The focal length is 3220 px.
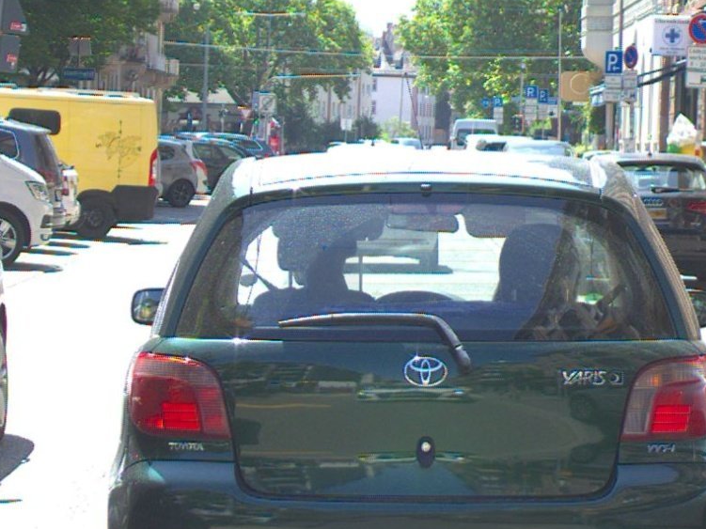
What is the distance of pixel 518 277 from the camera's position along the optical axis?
27.7 feet

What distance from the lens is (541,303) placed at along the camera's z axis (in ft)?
28.8

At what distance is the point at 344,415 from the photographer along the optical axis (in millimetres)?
7748

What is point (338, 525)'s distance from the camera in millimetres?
7873

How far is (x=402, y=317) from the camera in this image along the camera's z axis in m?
9.11
